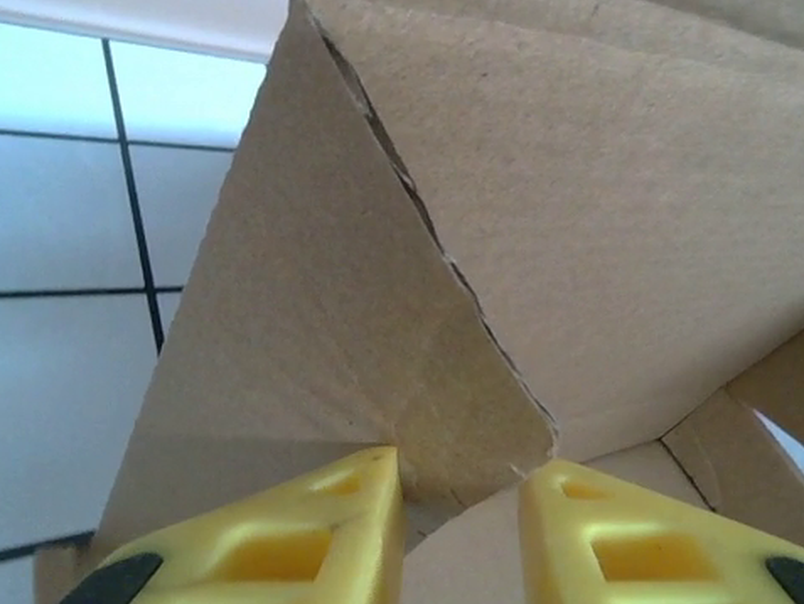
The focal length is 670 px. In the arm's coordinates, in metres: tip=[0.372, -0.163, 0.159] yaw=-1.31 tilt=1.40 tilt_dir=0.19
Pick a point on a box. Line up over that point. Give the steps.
Box: at (612, 103)
Where the gripper would land: (463, 486)
Error right in the picture: about 0.003 m
Error up in the picture: about 0.039 m
Picture right, in the arm's axes = (cos(yaw), sin(yaw)) = (cos(-1.31), sin(-1.31)) = (0.258, -0.966)
Picture up, in the arm's axes = (-sin(yaw), cos(yaw)) = (0.966, 0.258)
Move = error right * picture right + error up * picture up = 0.003 * (0.258, -0.966) + 0.039 * (0.966, 0.258) = (0.038, 0.007) m
Target = tip + move = (0.372, -0.163) + (0.038, 0.007) = (0.410, -0.156) m
Length of the move = sqrt(0.038^2 + 0.007^2) = 0.039 m
Lined up before the move (within 0.02 m)? 0.039 >= 0.02, so no
